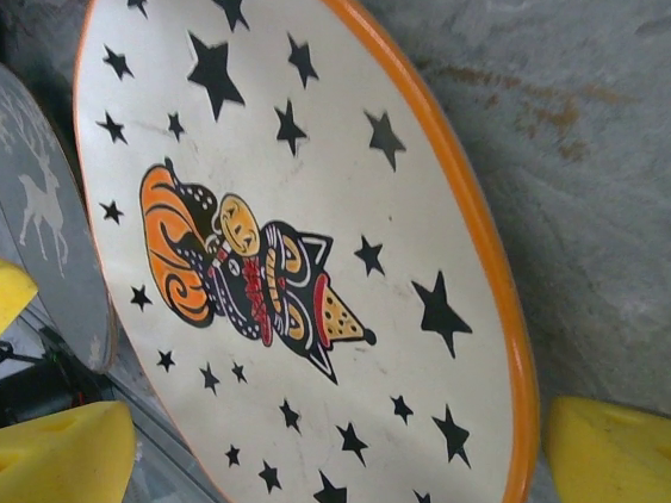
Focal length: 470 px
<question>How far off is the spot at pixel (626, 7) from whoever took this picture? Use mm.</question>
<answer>76 mm.</answer>
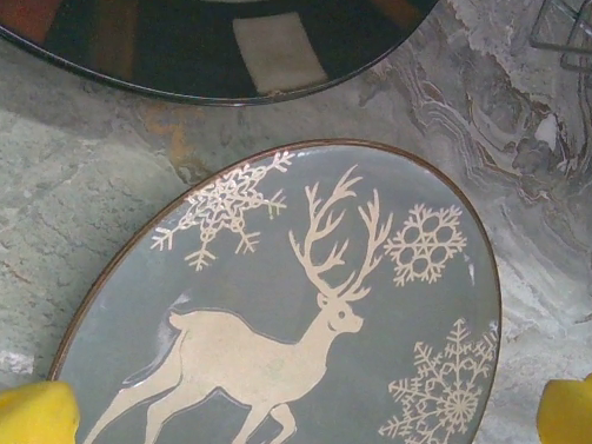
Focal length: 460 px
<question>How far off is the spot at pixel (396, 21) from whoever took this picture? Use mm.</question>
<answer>170 mm.</answer>
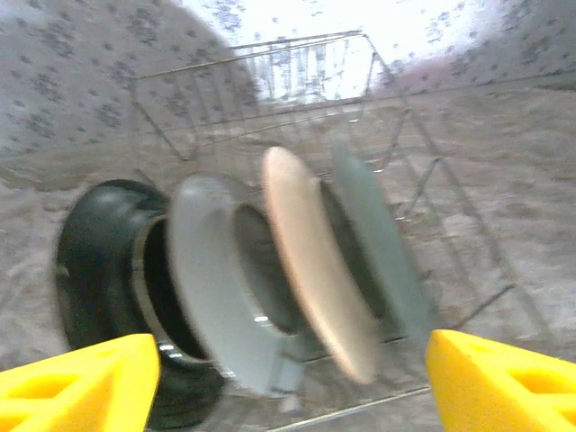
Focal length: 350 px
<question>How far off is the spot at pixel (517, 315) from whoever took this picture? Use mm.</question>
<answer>381 mm.</answer>
